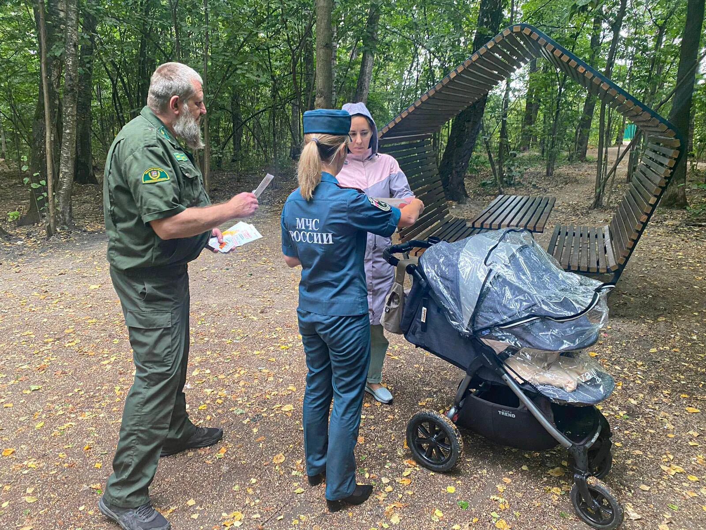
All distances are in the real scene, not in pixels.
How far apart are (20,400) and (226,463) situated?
1.90 metres

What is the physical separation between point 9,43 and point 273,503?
13.8 metres

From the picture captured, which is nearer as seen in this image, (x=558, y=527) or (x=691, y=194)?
(x=558, y=527)

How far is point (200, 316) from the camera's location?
523 centimetres

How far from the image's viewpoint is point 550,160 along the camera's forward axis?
13359 mm

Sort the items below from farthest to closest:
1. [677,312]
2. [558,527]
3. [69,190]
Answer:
[69,190], [677,312], [558,527]

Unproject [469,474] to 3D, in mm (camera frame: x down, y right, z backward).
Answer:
(1196, 668, -2734)

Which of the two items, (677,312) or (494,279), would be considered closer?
(494,279)

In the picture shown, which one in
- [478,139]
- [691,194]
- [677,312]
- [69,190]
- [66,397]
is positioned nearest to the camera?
[66,397]

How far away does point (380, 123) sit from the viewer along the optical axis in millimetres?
13820

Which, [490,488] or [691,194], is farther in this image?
[691,194]

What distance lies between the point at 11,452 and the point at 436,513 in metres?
2.63

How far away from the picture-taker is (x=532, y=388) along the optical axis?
2387mm

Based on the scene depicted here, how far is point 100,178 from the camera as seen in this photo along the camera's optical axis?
15.6 metres

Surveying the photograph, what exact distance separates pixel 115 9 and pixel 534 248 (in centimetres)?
1115

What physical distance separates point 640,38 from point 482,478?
36.9 feet

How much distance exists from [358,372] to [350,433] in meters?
0.30

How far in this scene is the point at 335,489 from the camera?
240 cm

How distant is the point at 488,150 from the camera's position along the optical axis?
460 inches

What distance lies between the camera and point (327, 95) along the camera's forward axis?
6.12m

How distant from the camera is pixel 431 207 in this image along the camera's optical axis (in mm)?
6258

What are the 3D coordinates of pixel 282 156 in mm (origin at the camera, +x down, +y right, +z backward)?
(-3667, -2397, -16172)

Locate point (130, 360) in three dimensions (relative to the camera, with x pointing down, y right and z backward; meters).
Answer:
(0.85, -1.98, -4.25)
